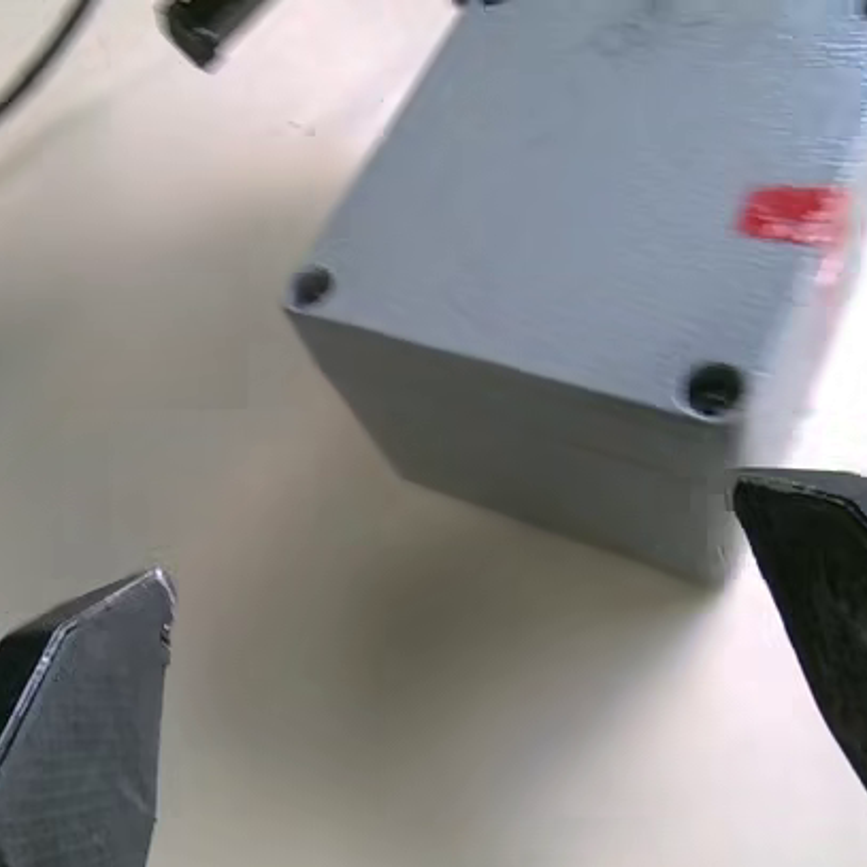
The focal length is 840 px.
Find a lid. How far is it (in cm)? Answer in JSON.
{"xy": [620, 203], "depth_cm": 11.8}
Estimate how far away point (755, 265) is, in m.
0.109
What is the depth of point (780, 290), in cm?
10.6
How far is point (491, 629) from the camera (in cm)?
15.5
